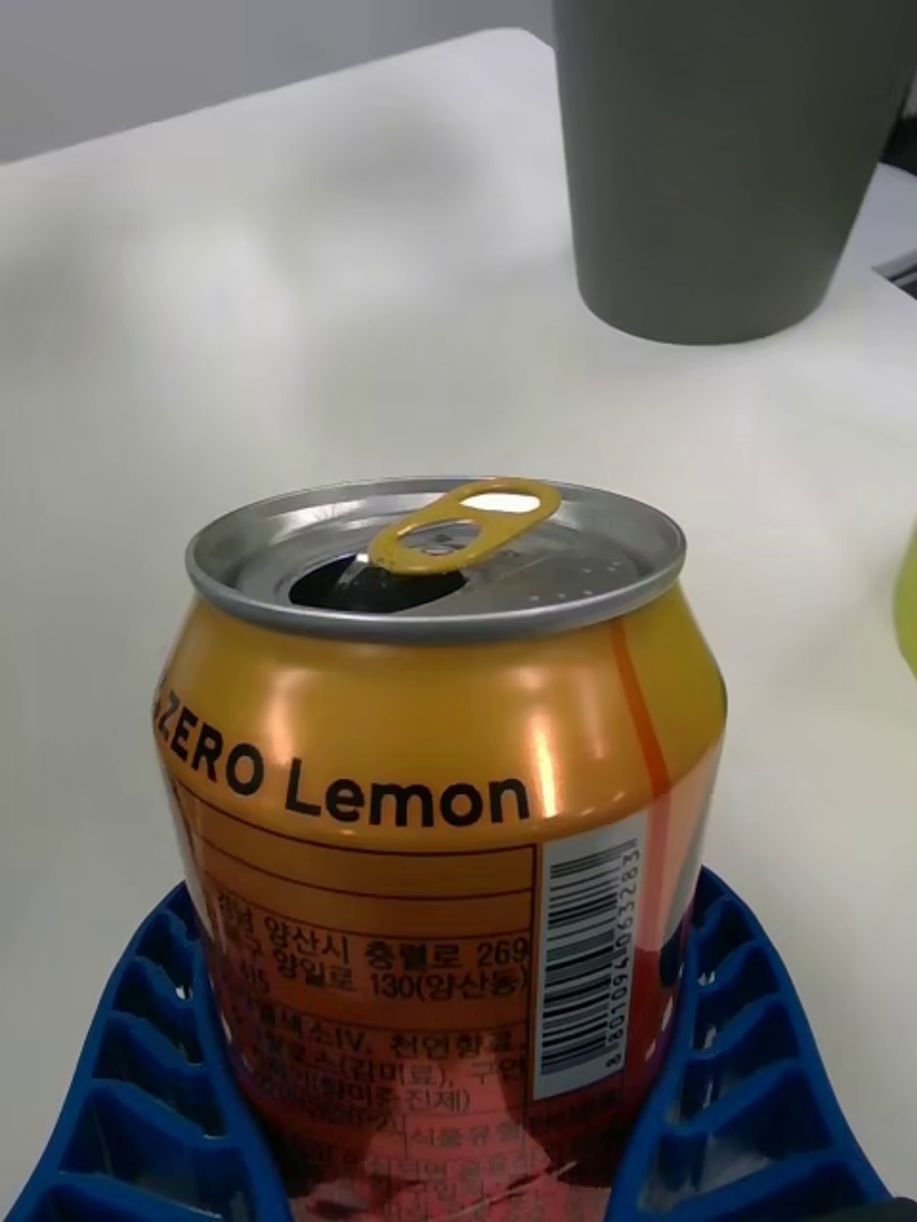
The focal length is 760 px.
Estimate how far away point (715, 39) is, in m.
0.317
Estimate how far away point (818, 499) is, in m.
0.361
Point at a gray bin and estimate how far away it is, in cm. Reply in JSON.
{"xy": [717, 163], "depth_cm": 36.0}
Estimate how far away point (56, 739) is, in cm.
32.6
